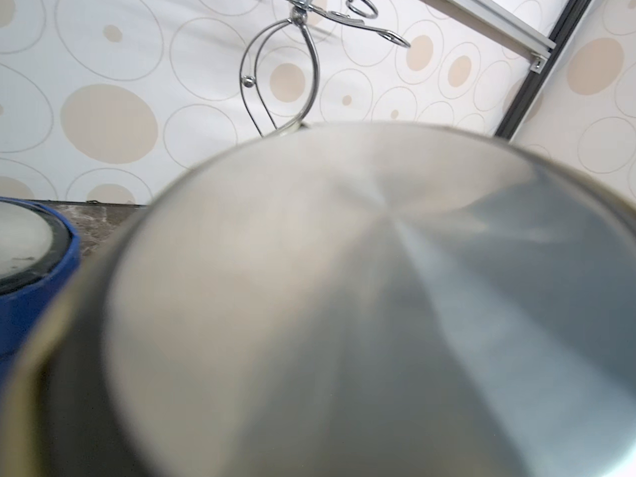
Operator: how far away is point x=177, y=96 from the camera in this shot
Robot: About 0.506 meters from the camera.
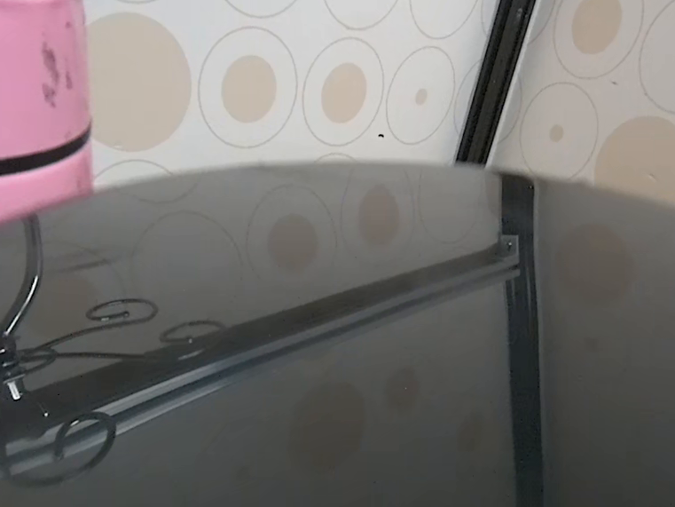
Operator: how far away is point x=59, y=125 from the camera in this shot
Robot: About 0.124 meters from the camera.
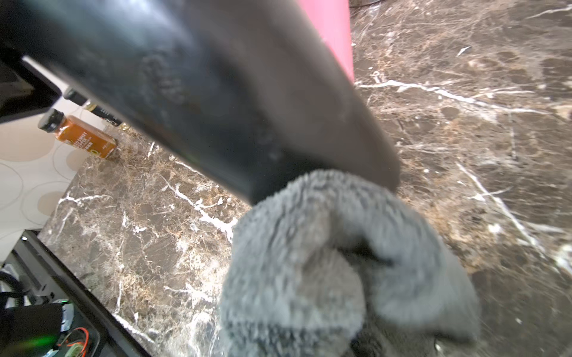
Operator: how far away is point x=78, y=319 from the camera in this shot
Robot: About 0.290 meters from the camera.
